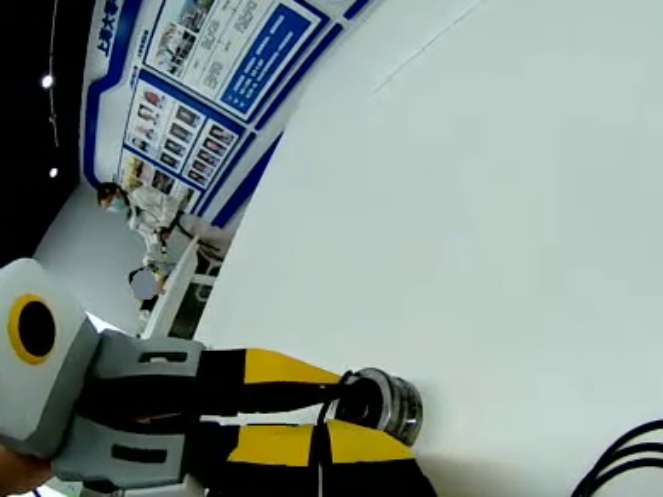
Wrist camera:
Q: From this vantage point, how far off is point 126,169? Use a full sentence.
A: Relative to the camera, point 126,169 sits at a depth of 344.1 centimeters.
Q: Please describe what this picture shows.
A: A yellow, black and gray gripper is positioned at a round metallic object on a large white surface, with people and blue-and-white display boards in the background.
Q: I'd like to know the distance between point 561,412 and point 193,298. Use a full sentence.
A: Point 193,298 lies at a distance from point 561,412 of about 213.8 centimeters.
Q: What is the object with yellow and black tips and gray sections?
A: It is a robotic gripper with two jaws.
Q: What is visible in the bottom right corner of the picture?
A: Black cables
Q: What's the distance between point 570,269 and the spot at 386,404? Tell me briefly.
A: Straight-line distance, point 570,269 to the spot at 386,404: 8.8 centimeters.
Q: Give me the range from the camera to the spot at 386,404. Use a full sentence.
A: Relative to the camera, the spot at 386,404 sits at a depth of 13.2 centimeters.
